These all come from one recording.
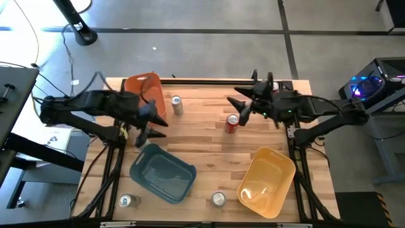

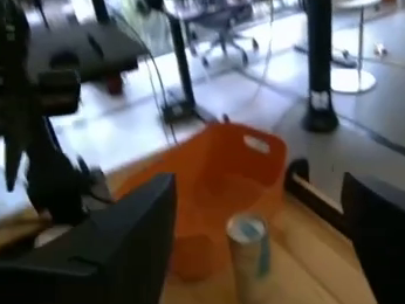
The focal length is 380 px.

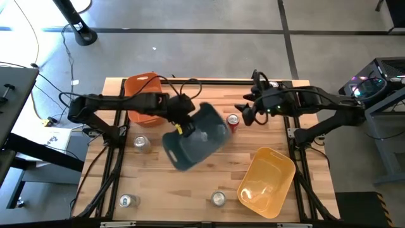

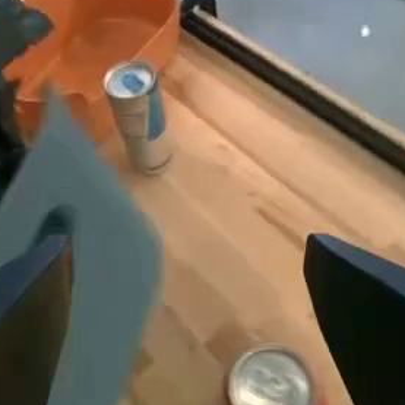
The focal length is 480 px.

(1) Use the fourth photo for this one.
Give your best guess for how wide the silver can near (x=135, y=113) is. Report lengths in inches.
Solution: 2 inches.
